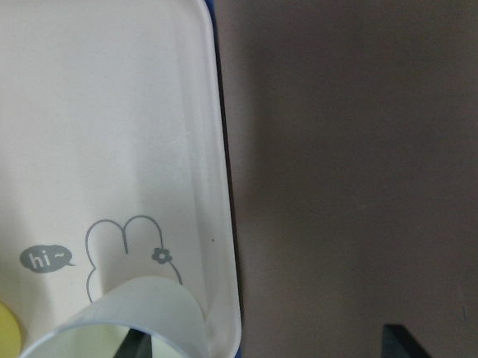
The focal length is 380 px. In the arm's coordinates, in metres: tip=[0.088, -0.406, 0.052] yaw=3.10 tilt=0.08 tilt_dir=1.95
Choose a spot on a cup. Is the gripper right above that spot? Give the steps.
Cup: at (153, 305)
Spot straight below the gripper: (260, 279)
Error right in the picture ≈ -0.053 m
Error up in the picture ≈ 0.004 m
Picture right, in the arm's axes = (cos(yaw), sin(yaw)) = (cos(3.10), sin(3.10)) = (-0.999, 0.042)
Picture up, in the arm's axes = (-sin(yaw), cos(yaw)) = (-0.042, -0.999)
Move = error right · picture right + error up · picture up = -0.053 · (-0.999, 0.042) + 0.004 · (-0.042, -0.999) = (0.053, -0.006) m
Target = tip + move = (0.088, -0.406) + (0.053, -0.006) = (0.141, -0.412) m
Length of the move = √(0.053² + (-0.006)²) = 0.053 m
Lined up (within 0.02 m)? 0.053 ≥ 0.02, so no
